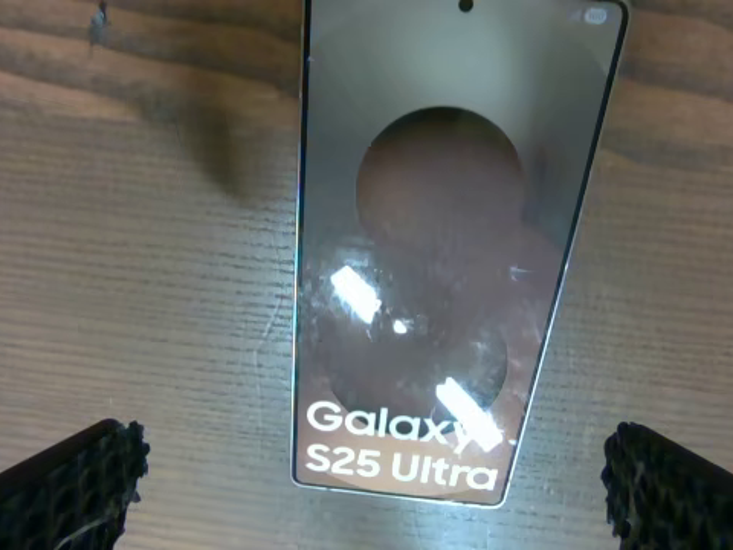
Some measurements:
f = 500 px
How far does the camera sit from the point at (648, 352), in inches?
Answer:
Depth: 6.3 inches.
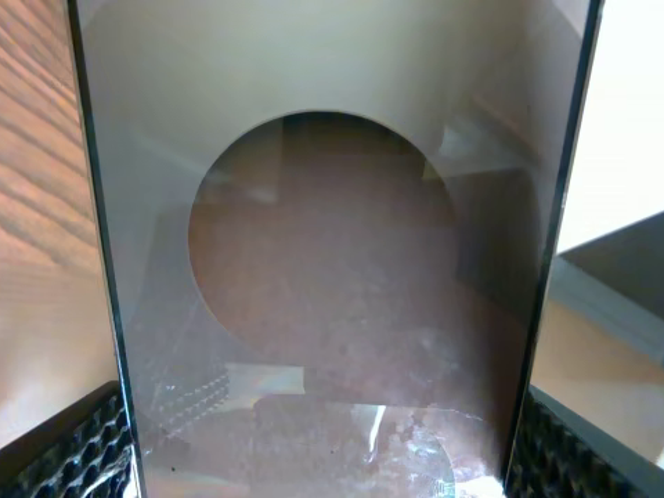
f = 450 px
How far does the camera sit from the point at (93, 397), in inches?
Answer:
Depth: 3.2 inches.
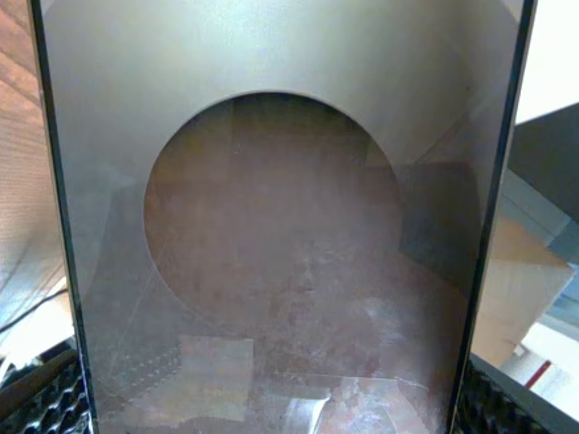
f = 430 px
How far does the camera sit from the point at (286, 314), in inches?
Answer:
Depth: 3.3 inches.
